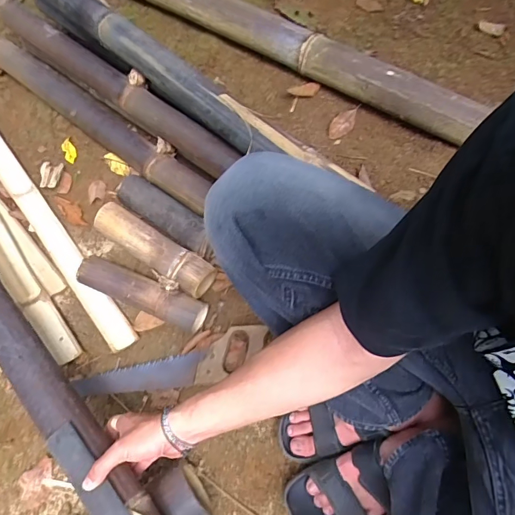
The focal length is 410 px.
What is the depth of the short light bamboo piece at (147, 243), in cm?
79.1
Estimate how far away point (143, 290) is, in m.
0.729
